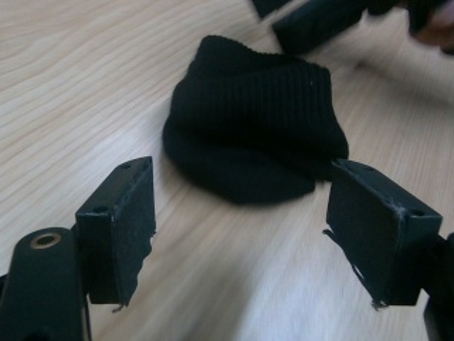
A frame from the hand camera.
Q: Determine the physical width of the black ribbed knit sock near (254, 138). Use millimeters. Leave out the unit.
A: 89
